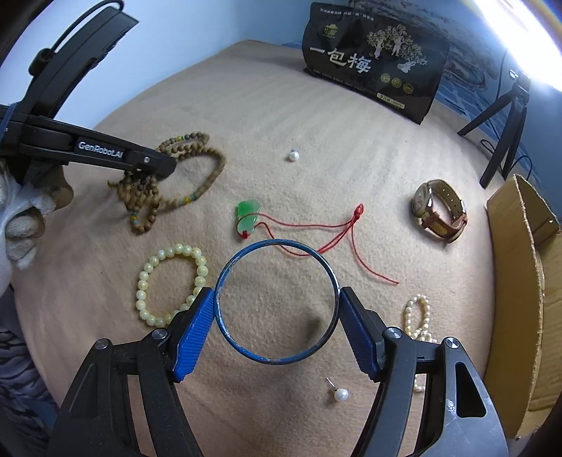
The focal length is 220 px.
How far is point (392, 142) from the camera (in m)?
0.212
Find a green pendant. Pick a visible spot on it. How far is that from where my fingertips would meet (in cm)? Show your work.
Where the fingertips would meet: at (278, 293), depth ≈ 12.9 cm
Green pendant: at (246, 219), depth ≈ 15.9 cm
Forward = object depth - fingertip depth = 15.9 - 12.9 = 3.0 cm
Right of the fingertips ≈ -2.4 cm
Down from the fingertips ≈ -4.7 cm
Distance = sqrt(forward^2 + right^2 + down^2) = sqrt(3.0^2 + (-2.4)^2 + (-4.7)^2) = 6.1 cm
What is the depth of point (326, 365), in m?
0.112
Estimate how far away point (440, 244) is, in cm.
14.8
